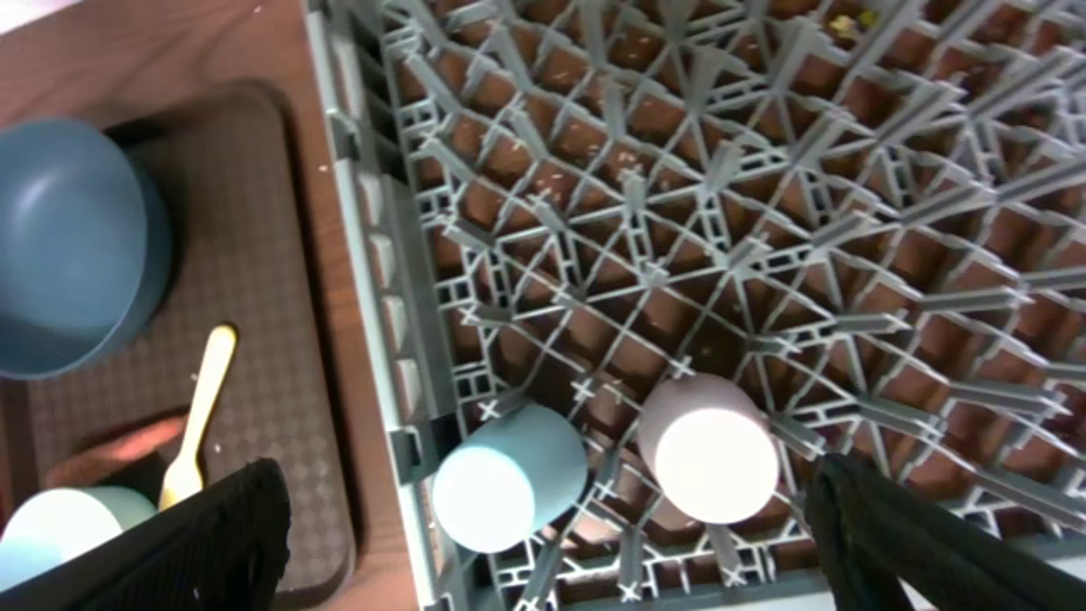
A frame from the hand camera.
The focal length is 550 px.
What would you say the width of the cup at [511, 477] is?
[a] 0.029 m
[b] 0.060 m
=> [b]
Depth to the cup at [511, 477], please.
[a] 0.281 m
[b] 0.396 m
=> [a]
